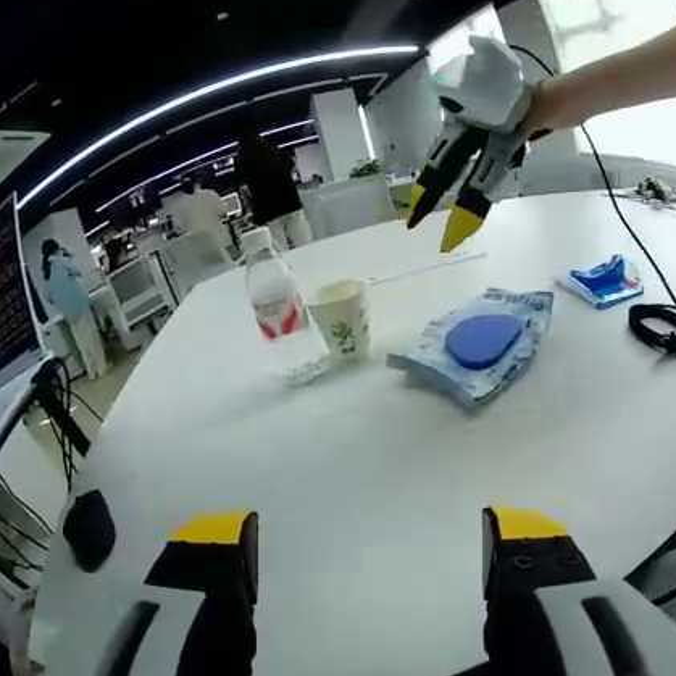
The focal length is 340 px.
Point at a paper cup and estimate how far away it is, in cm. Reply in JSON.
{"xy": [339, 305], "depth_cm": 35.9}
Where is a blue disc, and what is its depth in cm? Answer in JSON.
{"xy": [479, 341], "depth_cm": 35.5}
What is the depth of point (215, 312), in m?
0.720
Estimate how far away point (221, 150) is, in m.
4.685
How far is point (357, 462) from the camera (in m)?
0.270
